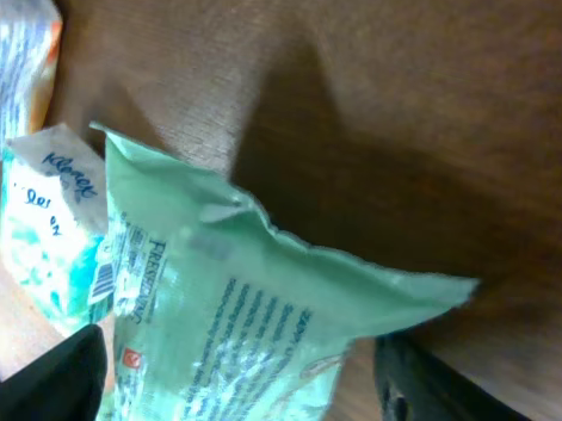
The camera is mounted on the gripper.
* **gripper-frame in-plane end effector move to the packet at pixel <247, 305> (centimeters; count right and down as positive):** (+0.2, -2.3)
* **lens-to-packet at pixel <247, 305> distance (centimeters):** 7.4
